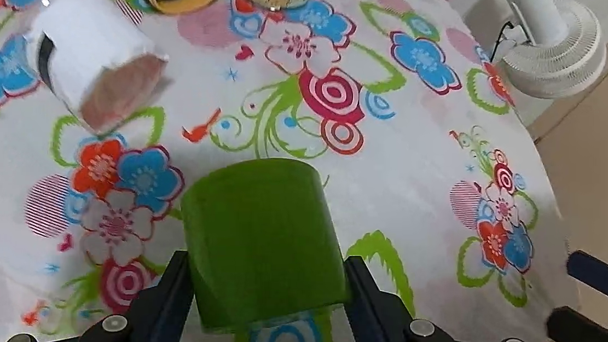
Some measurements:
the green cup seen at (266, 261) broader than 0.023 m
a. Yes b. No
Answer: a
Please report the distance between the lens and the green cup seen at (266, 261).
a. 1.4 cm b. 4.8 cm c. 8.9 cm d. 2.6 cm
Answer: c
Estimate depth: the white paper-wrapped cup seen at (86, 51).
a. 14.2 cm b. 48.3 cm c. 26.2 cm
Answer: a
